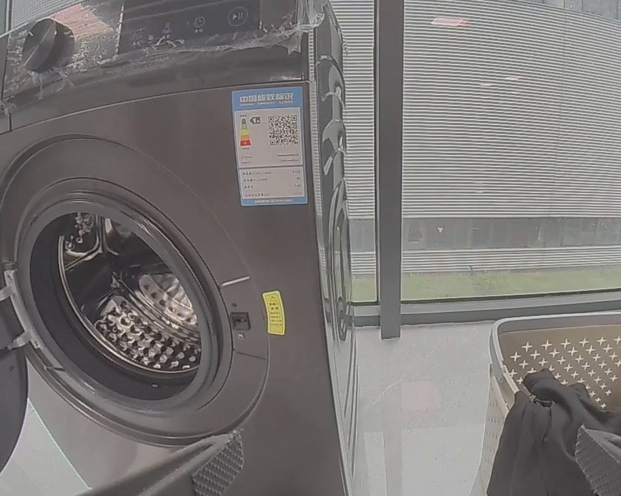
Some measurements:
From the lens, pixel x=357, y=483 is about 638 mm away.
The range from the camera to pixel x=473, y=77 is 933 mm.
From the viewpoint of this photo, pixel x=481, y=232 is 1105 mm away.
